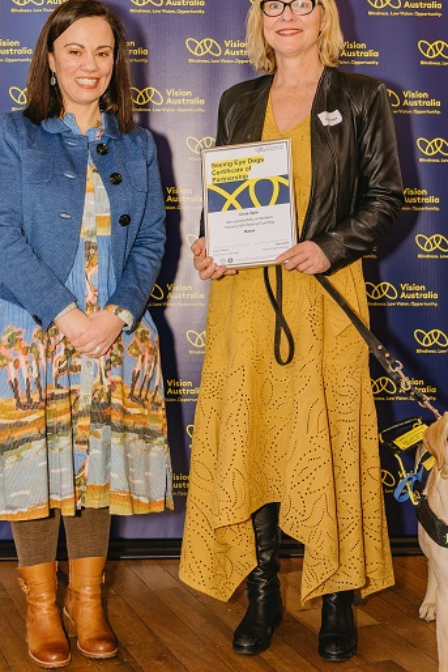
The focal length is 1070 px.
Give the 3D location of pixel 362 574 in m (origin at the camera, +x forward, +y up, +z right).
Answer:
(2.92, -0.65, 0.38)

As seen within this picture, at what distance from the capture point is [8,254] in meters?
2.83

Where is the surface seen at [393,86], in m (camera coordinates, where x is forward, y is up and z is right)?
(3.74, 0.87, 0.59)

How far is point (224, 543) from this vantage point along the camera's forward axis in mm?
3004

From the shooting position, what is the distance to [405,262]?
3.83m

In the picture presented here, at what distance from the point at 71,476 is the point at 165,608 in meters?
0.69

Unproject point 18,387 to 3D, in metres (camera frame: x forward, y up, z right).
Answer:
(2.85, -0.14, -0.54)

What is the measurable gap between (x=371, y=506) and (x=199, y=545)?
1.61ft

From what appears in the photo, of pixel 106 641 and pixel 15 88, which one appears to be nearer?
pixel 106 641

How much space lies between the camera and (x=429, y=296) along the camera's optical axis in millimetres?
3838

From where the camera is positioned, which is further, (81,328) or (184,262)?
(184,262)

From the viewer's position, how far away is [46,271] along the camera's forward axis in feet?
9.23

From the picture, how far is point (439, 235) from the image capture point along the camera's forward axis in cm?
381

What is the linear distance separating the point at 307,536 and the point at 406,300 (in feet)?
4.15

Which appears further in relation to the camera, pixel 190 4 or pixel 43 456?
pixel 190 4

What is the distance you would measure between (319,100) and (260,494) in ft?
3.52

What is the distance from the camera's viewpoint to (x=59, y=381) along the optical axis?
114 inches

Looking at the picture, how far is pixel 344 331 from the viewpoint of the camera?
285 cm

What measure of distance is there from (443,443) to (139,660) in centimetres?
108

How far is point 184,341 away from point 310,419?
1.08 m

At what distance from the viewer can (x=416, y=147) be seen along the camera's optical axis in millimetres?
3763
